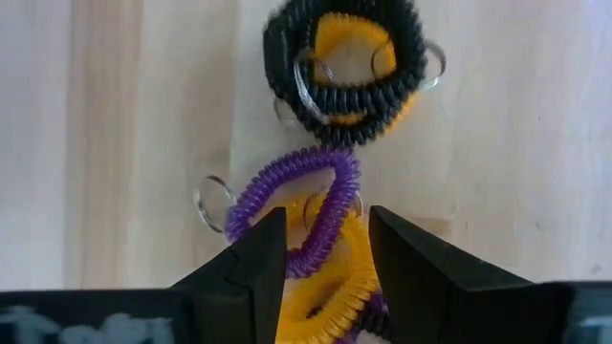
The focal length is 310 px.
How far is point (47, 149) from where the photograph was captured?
13.7cm

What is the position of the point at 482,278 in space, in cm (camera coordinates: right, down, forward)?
(3.5, 2.1, 6.0)

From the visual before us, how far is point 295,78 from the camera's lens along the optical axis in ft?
0.320

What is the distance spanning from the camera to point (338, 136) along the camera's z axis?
10.7 centimetres

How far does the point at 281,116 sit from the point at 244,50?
0.104ft

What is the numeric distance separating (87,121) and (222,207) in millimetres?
72

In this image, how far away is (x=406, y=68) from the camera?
0.096 metres

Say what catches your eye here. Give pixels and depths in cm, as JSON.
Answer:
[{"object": "orange keychain", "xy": [329, 281], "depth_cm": 11.3}, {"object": "black keychain", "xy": [349, 91], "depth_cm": 9.6}, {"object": "purple keychain", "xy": [306, 206], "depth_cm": 11.8}]

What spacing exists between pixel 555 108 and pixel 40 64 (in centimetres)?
21.5

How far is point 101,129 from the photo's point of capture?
13.5 centimetres

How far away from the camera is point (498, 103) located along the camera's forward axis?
0.389 feet

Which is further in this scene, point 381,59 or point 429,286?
point 381,59

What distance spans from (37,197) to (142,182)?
0.050 meters

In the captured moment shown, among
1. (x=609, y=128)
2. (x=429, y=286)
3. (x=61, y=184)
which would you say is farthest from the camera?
(x=61, y=184)

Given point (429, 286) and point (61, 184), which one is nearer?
point (429, 286)

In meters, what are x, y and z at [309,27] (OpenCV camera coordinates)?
(0.002, -0.048, 0.103)

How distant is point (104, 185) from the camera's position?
0.135 metres

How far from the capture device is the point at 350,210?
0.113 m
